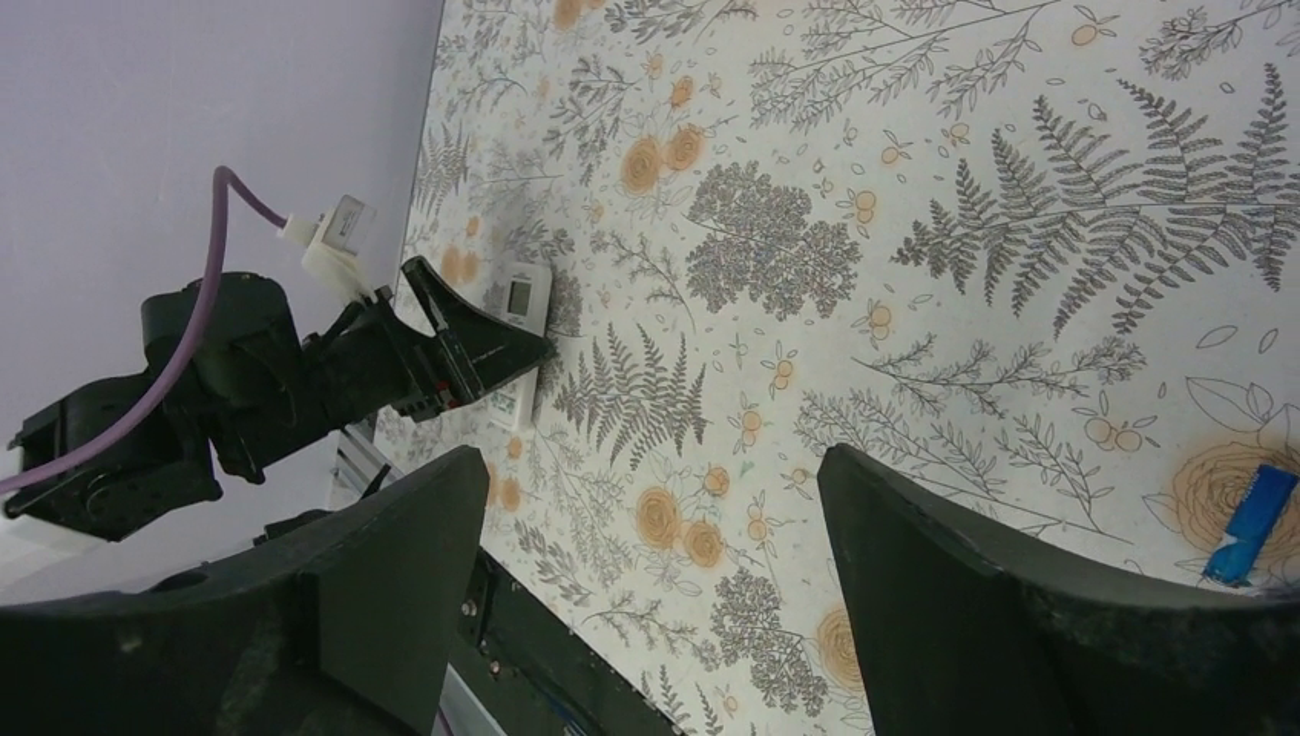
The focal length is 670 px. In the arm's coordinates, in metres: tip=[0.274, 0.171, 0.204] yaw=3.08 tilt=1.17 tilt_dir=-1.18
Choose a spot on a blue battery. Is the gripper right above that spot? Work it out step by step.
Blue battery: pixel (1260, 506)
Spot straight below the gripper: (989, 449)
Gap right in the image ≈ 0.086 m
Gap up in the image ≈ -0.019 m
Image right, in the arm's axes = (cos(yaw), sin(yaw)) = (cos(3.08), sin(3.08)) = (-0.998, 0.062)
Image up, in the arm's axes = (-sin(yaw), cos(yaw)) = (-0.062, -0.998)
Move = gap right · image right + gap up · image up = 0.086 · (-0.998, 0.062) + (-0.019) · (-0.062, -0.998) = (-0.085, 0.024) m
New position = tip + move = (0.274, 0.171) + (-0.085, 0.024) = (0.189, 0.195) m
Length of the move = √((-0.085)² + 0.024²) = 0.088 m
Lined up (within 0.02 m)? 0.088 ≥ 0.02, so no
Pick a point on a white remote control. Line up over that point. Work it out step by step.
White remote control: pixel (526, 276)
Spot straight below the gripper: (989, 449)
Gap right in the image ≈ -0.347 m
Gap up in the image ≈ 0.140 m
Image right, in the arm's axes = (cos(yaw), sin(yaw)) = (cos(3.08), sin(3.08)) = (-0.998, 0.062)
Image up, in the arm's axes = (-sin(yaw), cos(yaw)) = (-0.062, -0.998)
Move = gap right · image right + gap up · image up = -0.347 · (-0.998, 0.062) + 0.140 · (-0.062, -0.998) = (0.338, -0.161) m
New position = tip + move = (0.274, 0.171) + (0.338, -0.161) = (0.612, 0.010) m
Length of the move = √(0.338² + (-0.161)²) = 0.374 m
Lined up to begin with (within 0.02 m)? 0.374 ≥ 0.02, so no
